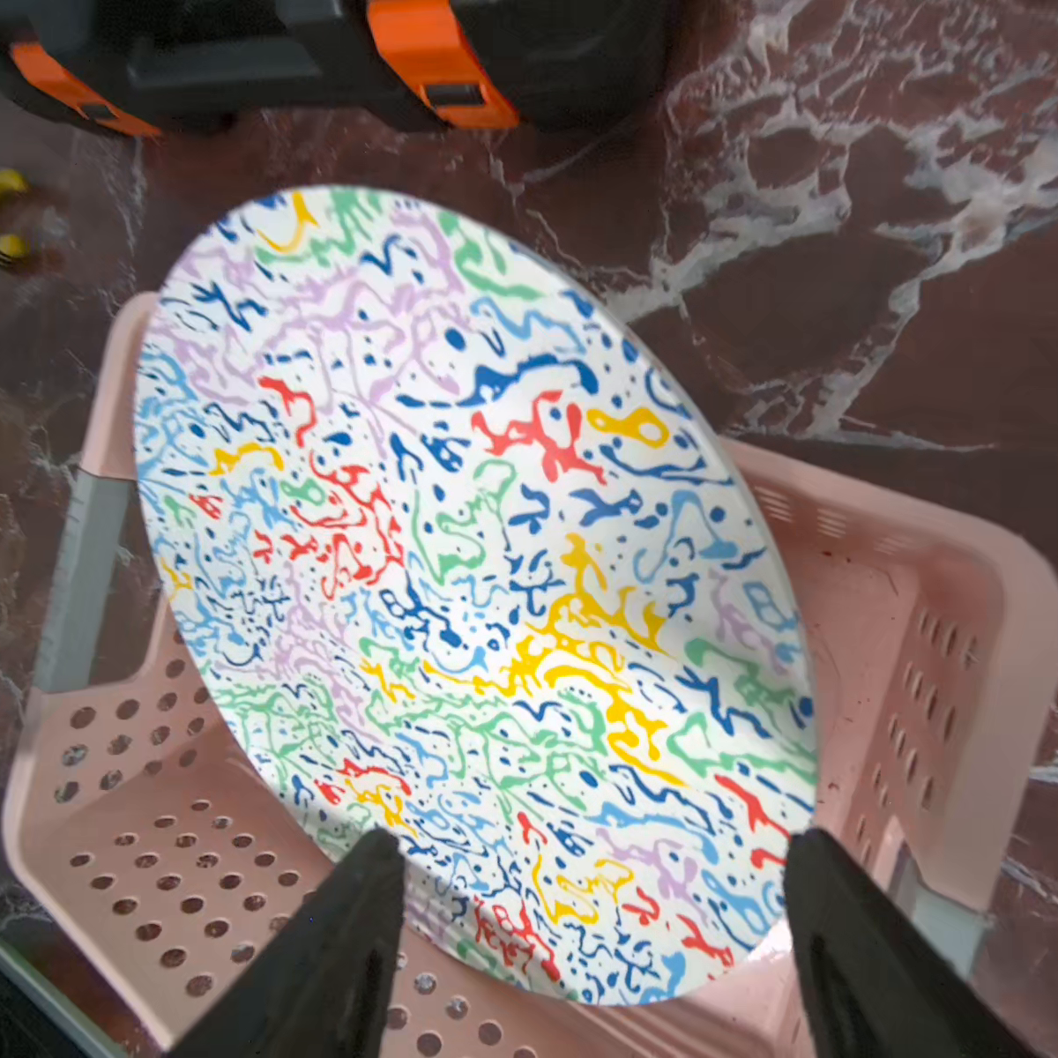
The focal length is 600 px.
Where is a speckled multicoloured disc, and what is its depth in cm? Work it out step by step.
Location: (479, 592)
Edges: (237, 210), (718, 974)
Apparent size = sqrt((718 - 237)^2 + (974 - 210)^2) = 903 px
Physical size ≈ 22.9 cm
Depth = focal length * physical size / apparent size = 600 * 22.9 / 903 = 15.2 cm
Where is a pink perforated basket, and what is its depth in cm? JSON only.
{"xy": [156, 846], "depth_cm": 24.3}
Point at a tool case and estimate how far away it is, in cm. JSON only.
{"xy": [121, 68], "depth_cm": 26.9}
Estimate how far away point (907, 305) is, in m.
0.195
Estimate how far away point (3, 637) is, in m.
0.383
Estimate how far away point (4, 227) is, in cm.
40.4
